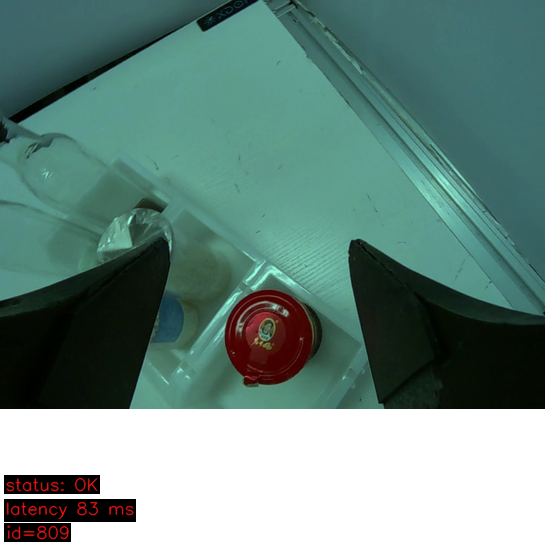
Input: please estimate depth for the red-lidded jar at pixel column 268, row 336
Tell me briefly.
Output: Looks like 24.0 centimeters.
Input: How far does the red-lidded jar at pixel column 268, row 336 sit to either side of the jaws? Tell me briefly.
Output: Estimate: 0.3 centimeters to the right.
